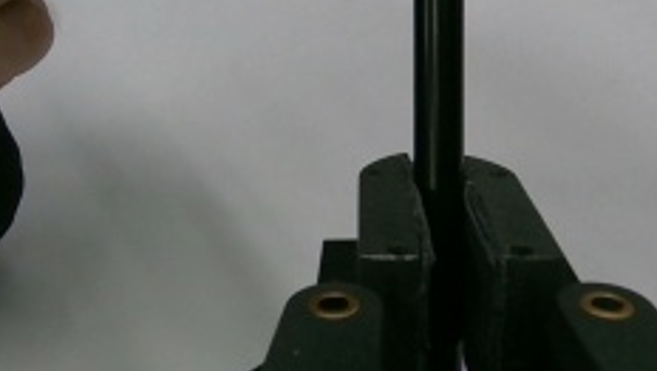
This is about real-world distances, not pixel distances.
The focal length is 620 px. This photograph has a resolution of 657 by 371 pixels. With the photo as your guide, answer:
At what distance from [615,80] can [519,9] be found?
69 mm

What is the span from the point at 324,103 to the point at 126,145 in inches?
3.43

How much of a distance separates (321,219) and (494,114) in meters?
0.089

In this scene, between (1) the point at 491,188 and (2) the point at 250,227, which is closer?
(1) the point at 491,188

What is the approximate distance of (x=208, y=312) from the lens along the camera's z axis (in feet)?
0.688

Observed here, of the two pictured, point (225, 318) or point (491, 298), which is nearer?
point (491, 298)

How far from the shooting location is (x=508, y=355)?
0.247 ft

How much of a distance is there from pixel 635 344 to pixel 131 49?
0.996 feet

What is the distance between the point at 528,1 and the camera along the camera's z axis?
0.311 meters

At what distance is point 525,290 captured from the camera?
0.073 m

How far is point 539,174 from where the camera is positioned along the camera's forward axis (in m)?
0.231

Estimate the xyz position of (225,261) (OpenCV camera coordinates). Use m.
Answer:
(-0.036, 0.027, 0.223)

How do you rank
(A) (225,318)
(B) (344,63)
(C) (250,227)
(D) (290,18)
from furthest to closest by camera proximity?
(D) (290,18) → (B) (344,63) → (C) (250,227) → (A) (225,318)

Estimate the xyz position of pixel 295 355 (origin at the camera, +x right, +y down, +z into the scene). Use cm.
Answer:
(-0.3, 1.7, 6.2)

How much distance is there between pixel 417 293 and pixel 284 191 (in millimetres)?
171

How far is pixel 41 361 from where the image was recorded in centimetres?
20.5

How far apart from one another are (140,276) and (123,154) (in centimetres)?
6.6

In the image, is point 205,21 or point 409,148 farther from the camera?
point 205,21

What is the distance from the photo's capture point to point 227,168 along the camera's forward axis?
0.255 meters

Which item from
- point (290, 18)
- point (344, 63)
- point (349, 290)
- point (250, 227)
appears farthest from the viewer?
point (290, 18)

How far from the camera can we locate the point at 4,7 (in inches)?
5.33

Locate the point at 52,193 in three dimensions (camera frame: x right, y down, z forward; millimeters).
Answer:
(-110, 3, 256)

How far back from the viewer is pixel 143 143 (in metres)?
0.271
